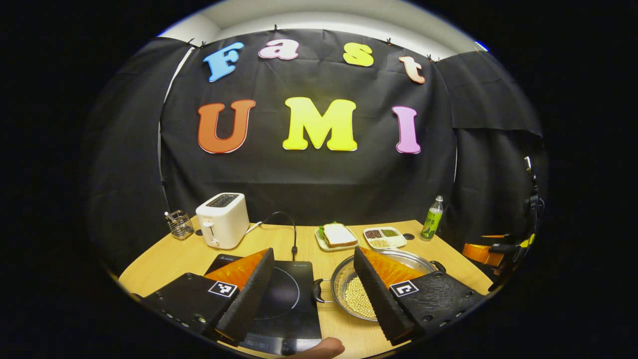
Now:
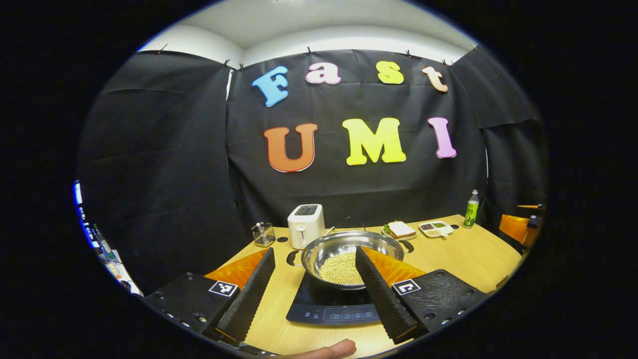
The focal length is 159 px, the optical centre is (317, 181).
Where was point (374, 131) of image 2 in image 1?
[322, 113]
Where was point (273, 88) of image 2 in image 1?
[222, 63]
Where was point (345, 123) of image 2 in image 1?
[288, 101]
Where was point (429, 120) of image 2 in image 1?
[394, 109]
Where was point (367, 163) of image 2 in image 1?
[307, 148]
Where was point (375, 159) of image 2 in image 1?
[318, 145]
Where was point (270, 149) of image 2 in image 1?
[201, 126]
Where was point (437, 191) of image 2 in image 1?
[392, 190]
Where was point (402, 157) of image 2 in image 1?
[353, 146]
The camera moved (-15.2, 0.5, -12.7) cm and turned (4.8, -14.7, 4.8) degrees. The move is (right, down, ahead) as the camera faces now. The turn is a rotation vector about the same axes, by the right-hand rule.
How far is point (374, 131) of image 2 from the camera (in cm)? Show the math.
Match in image 1: (322, 113)
Lens distortion: too large to triangulate
Depth by eye ≈ 82.3 cm
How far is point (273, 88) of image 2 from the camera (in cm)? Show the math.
Match in image 1: (222, 63)
Lens distortion: too large to triangulate
Depth by eye ≈ 86.3 cm
